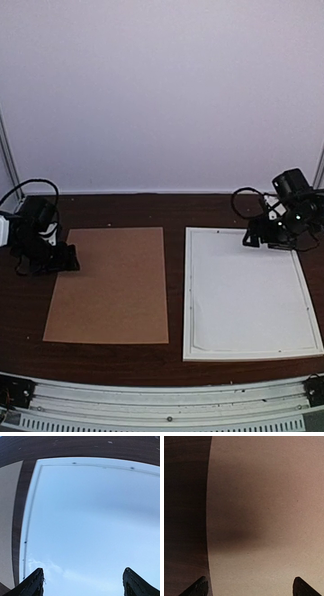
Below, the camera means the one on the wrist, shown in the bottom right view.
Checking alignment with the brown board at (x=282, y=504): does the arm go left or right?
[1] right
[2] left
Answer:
1
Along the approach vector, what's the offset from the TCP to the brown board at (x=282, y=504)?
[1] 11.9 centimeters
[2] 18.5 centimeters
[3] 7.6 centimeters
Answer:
3
